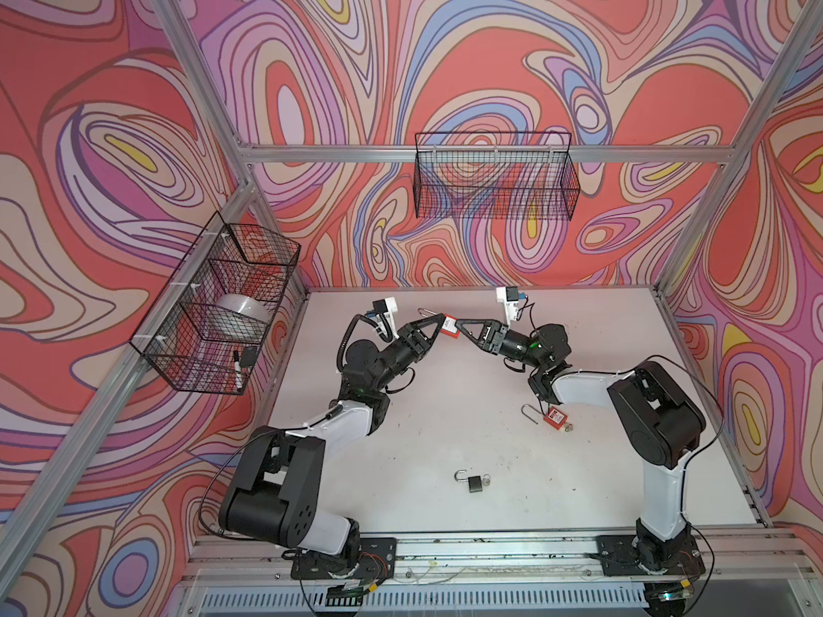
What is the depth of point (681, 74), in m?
0.822
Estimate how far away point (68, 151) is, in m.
0.535
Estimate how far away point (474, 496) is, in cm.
82.7
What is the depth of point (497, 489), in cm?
84.8
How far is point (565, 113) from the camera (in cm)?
89.3
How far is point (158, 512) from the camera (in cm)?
68.1
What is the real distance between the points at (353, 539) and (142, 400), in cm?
43.8
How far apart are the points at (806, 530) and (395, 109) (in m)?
1.243
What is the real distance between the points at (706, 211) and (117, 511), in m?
1.440
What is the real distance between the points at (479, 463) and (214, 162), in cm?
91.2
